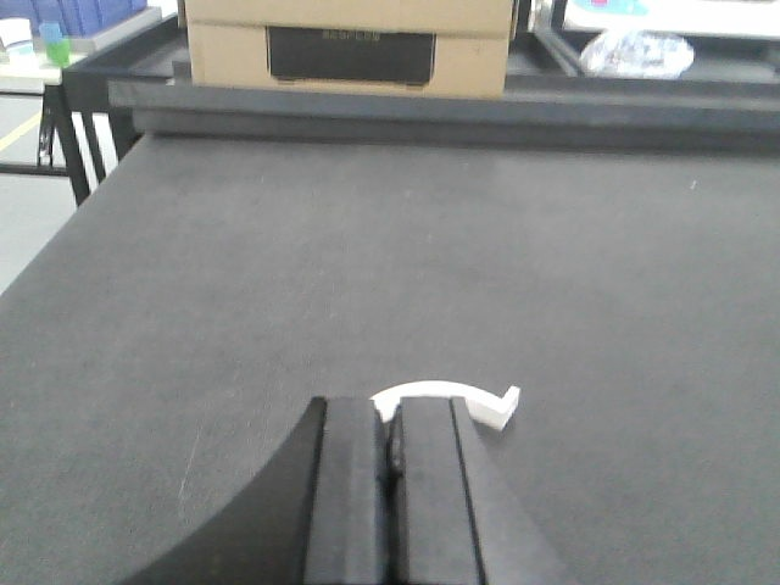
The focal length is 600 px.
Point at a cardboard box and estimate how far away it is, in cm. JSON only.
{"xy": [402, 48], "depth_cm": 88.5}
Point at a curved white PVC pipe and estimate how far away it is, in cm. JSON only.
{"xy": [489, 408], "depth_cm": 45.6}
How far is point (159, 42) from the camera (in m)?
1.669
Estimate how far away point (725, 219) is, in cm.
75.5
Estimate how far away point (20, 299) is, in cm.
59.0
